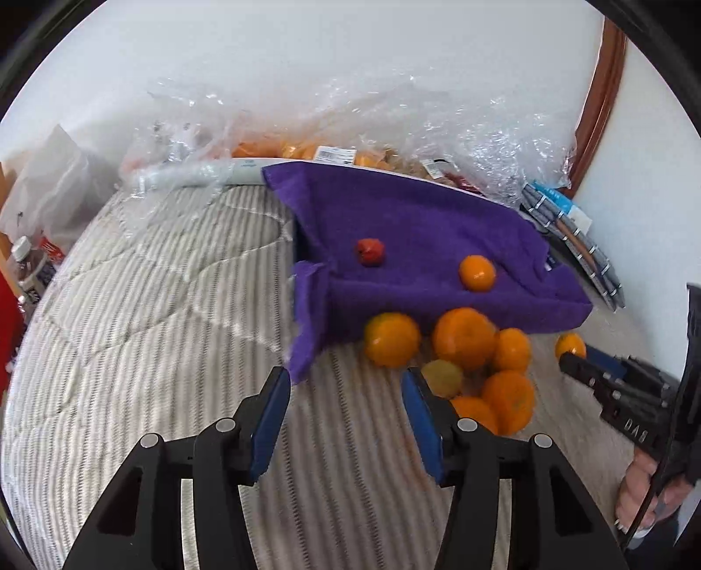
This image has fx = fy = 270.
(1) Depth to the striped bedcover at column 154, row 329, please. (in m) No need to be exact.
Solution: 0.15 m.
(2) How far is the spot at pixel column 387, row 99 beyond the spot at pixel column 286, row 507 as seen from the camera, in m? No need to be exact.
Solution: 0.25 m.
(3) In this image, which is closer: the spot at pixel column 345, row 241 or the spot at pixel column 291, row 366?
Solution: The spot at pixel column 291, row 366.
